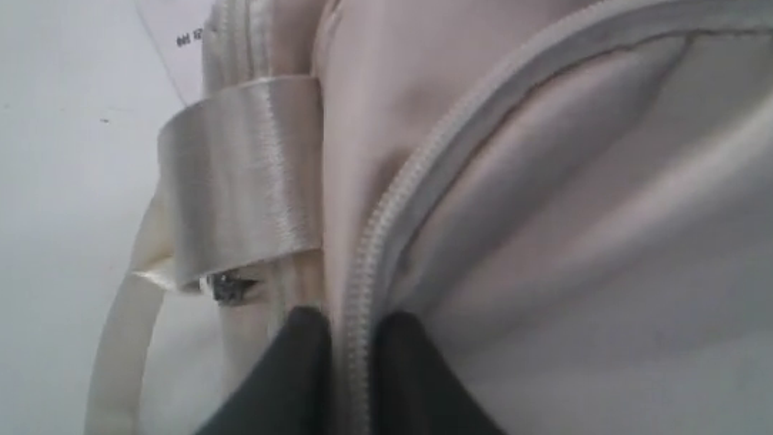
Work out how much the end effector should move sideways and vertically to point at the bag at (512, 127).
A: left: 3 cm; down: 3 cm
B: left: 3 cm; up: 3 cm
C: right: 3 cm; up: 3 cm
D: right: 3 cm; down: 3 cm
C
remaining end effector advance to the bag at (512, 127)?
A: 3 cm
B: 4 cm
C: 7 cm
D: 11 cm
A
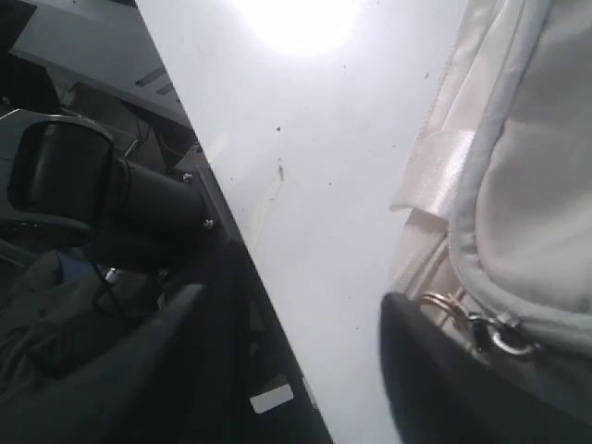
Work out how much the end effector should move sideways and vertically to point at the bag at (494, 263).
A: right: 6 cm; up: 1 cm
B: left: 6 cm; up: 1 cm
A
